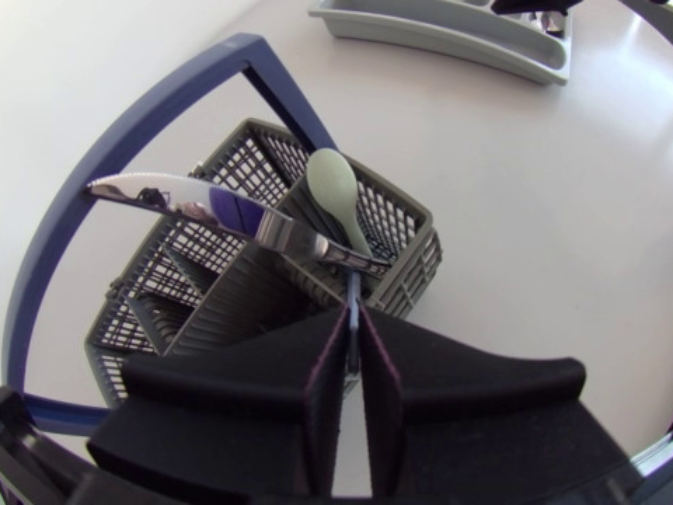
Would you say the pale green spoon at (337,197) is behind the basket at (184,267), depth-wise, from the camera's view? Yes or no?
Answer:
No.
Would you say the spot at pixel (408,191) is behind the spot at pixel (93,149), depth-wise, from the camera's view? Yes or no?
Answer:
Yes.
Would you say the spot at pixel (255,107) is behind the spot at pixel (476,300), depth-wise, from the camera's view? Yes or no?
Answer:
Yes.
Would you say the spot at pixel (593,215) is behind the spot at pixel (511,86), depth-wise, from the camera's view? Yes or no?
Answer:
No.
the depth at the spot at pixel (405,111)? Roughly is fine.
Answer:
315mm.
